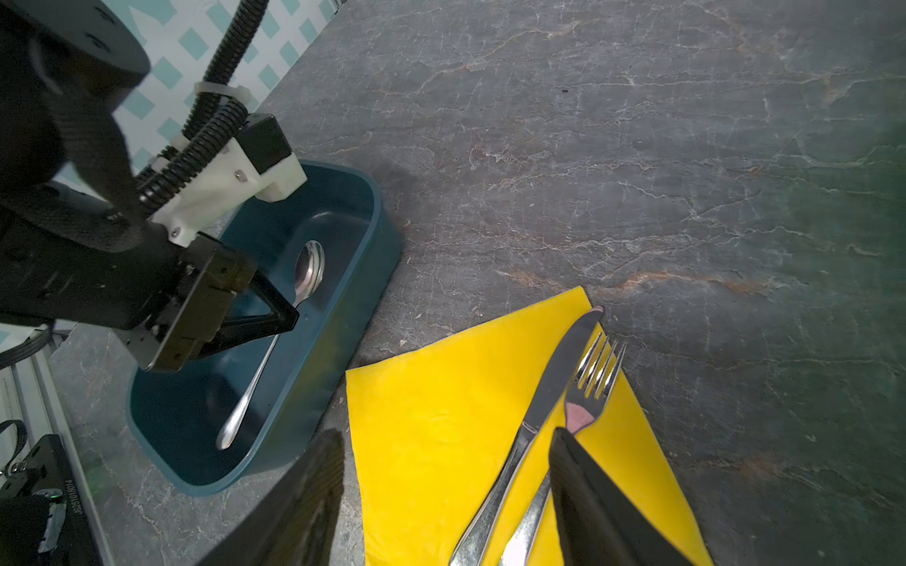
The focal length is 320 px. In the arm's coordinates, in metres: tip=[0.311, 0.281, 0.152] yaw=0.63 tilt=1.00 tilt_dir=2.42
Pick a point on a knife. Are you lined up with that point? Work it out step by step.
Knife: at (542, 399)
Where the gripper would land, going straight down: (508, 453)
Error right in the picture ≈ 0.027 m
Error up in the picture ≈ 0.030 m
Picture right, in the arm's axes = (cos(yaw), sin(yaw)) = (cos(0.63), sin(0.63)) = (0.808, 0.589)
Picture up, in the arm's axes = (-sin(yaw), cos(yaw)) = (-0.589, 0.808)
Move = error right * picture right + error up * picture up = 0.027 * (0.808, 0.589) + 0.030 * (-0.589, 0.808) = (0.004, 0.040) m
Target = tip + move = (0.311, 0.281) + (0.004, 0.040) = (0.315, 0.321) m
Distance to move = sqrt(0.004^2 + 0.040^2) = 0.040 m
Lined up (within 0.02 m)? 0.040 >= 0.02, so no
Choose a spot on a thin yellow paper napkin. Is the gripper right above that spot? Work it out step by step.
Thin yellow paper napkin: at (439, 403)
Where the gripper would land, going straight down: (508, 453)
Error right in the picture ≈ -0.049 m
Error up in the picture ≈ 0.032 m
Picture right, in the arm's axes = (cos(yaw), sin(yaw)) = (cos(0.63), sin(0.63)) = (0.808, 0.589)
Picture up, in the arm's axes = (-sin(yaw), cos(yaw)) = (-0.589, 0.808)
Move = error right * picture right + error up * picture up = -0.049 * (0.808, 0.589) + 0.032 * (-0.589, 0.808) = (-0.058, -0.003) m
Target = tip + move = (0.311, 0.281) + (-0.058, -0.003) = (0.253, 0.278) m
Distance to move = sqrt((-0.058)^2 + (-0.003)^2) = 0.058 m
Lined up (within 0.02 m)? 0.058 >= 0.02, so no
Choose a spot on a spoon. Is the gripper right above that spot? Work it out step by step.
Spoon: at (309, 264)
Where the gripper would land, going straight down: (508, 453)
Error right in the picture ≈ -0.161 m
Error up in the picture ≈ 0.144 m
Picture right, in the arm's axes = (cos(yaw), sin(yaw)) = (cos(0.63), sin(0.63)) = (0.808, 0.589)
Picture up, in the arm's axes = (-sin(yaw), cos(yaw)) = (-0.589, 0.808)
Move = error right * picture right + error up * picture up = -0.161 * (0.808, 0.589) + 0.144 * (-0.589, 0.808) = (-0.215, 0.022) m
Target = tip + move = (0.311, 0.281) + (-0.215, 0.022) = (0.096, 0.303) m
Distance to move = sqrt((-0.215)^2 + 0.022^2) = 0.216 m
Lined up (within 0.02 m)? 0.216 >= 0.02, so no
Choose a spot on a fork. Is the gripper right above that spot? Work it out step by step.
Fork: at (590, 392)
Where the gripper would land, going straight down: (508, 453)
Error right in the picture ≈ 0.056 m
Error up in the picture ≈ 0.033 m
Picture right, in the arm's axes = (cos(yaw), sin(yaw)) = (cos(0.63), sin(0.63)) = (0.808, 0.589)
Picture up, in the arm's axes = (-sin(yaw), cos(yaw)) = (-0.589, 0.808)
Move = error right * picture right + error up * picture up = 0.056 * (0.808, 0.589) + 0.033 * (-0.589, 0.808) = (0.026, 0.060) m
Target = tip + move = (0.311, 0.281) + (0.026, 0.060) = (0.337, 0.341) m
Distance to move = sqrt(0.026^2 + 0.060^2) = 0.065 m
Lined up (within 0.02 m)? 0.065 >= 0.02, so no
